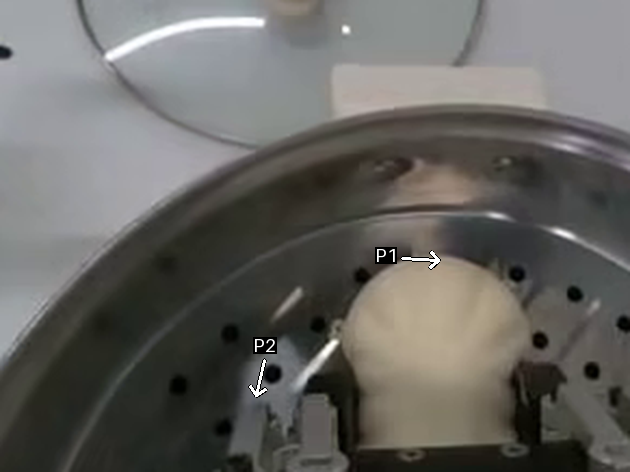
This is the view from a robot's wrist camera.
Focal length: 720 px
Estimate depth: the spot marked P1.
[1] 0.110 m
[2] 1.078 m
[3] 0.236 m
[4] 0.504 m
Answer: 3
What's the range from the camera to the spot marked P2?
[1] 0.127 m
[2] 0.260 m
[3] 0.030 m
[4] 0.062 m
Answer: 2
